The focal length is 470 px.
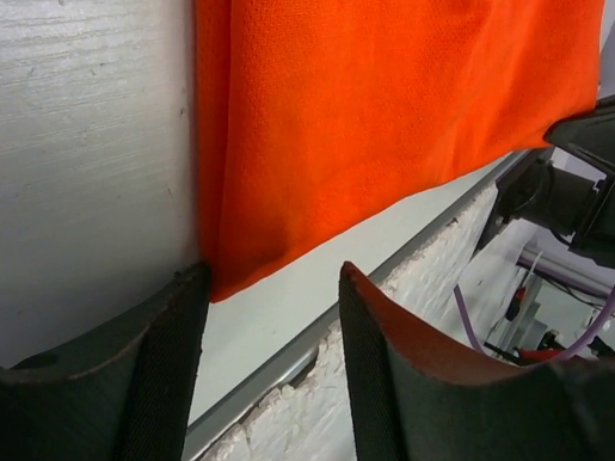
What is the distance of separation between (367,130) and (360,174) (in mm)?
18

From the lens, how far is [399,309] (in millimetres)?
107

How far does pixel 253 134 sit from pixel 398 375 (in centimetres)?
7.6

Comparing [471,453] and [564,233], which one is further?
[564,233]

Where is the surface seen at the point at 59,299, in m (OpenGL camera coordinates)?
(-0.060, -0.016, -0.110)

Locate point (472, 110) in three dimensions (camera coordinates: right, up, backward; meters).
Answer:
(0.078, 0.057, -0.219)

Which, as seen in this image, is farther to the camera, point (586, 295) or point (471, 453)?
point (586, 295)

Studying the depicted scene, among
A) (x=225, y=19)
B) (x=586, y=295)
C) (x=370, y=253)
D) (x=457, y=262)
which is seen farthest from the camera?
(x=586, y=295)

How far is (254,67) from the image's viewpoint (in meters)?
0.114

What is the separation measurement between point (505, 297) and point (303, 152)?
89.7 cm

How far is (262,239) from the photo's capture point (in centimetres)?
14.7

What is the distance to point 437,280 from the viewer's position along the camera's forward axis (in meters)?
0.389

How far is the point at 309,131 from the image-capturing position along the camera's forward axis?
14.4cm

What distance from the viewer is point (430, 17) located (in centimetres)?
16.5

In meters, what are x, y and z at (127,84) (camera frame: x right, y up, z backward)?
(-0.039, 0.032, -0.098)

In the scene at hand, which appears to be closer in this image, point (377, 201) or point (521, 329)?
point (377, 201)

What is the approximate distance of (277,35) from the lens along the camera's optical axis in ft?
0.375

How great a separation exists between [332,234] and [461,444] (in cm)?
13.1

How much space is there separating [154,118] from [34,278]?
4.5 cm

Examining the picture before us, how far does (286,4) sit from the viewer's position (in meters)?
0.111

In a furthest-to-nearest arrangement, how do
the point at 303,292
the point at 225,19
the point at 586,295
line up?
the point at 586,295, the point at 303,292, the point at 225,19

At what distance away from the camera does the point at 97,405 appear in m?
0.065

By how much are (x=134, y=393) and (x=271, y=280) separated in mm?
110
